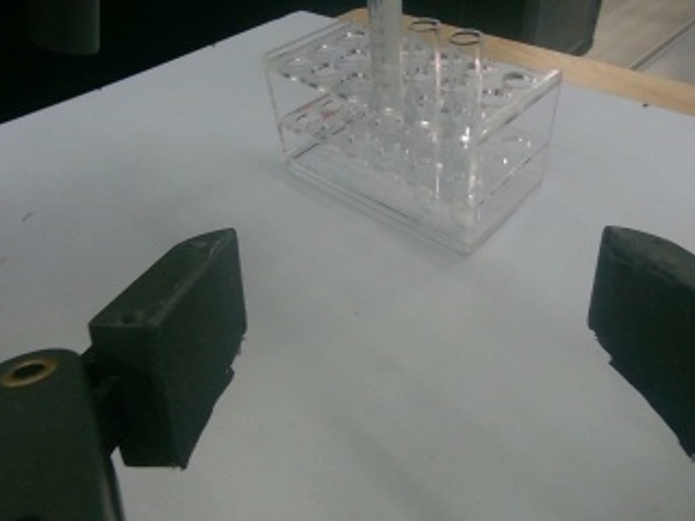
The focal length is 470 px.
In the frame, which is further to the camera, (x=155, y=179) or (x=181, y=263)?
(x=155, y=179)

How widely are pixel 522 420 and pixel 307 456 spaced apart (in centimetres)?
8.7

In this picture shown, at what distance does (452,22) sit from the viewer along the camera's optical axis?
1.33m

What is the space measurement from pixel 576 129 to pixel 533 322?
18.4 centimetres

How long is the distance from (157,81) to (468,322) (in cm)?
38.5

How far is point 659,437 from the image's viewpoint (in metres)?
0.17

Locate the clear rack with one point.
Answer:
[418, 120]

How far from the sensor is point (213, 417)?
0.666 ft

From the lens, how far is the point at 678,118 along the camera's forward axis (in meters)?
0.32

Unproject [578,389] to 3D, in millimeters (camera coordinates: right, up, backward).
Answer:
(97, -54, -190)

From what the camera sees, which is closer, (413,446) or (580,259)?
(413,446)

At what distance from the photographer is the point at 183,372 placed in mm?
76

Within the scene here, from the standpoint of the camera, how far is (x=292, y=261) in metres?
0.27

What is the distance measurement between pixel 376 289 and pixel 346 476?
0.09 metres

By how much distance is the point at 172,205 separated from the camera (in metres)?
0.31

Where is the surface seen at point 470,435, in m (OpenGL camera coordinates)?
(0.049, -0.069, -0.183)

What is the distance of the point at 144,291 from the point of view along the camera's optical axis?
0.250ft

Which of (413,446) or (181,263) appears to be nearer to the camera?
(181,263)
